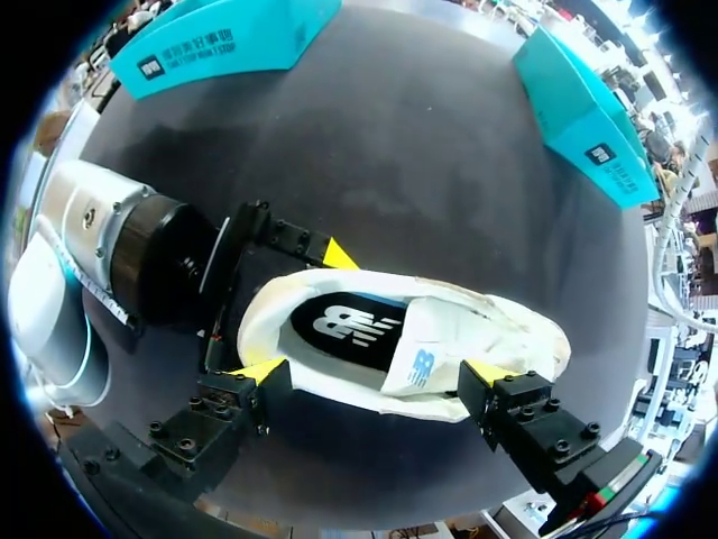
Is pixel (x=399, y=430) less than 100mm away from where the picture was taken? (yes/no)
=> No.
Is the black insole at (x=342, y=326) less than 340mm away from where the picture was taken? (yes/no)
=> Yes.
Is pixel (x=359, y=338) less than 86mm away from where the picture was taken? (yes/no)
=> No.
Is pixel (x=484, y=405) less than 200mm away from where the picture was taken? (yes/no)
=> Yes.
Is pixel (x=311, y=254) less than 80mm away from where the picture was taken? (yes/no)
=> No.
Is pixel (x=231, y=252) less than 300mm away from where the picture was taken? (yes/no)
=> Yes.
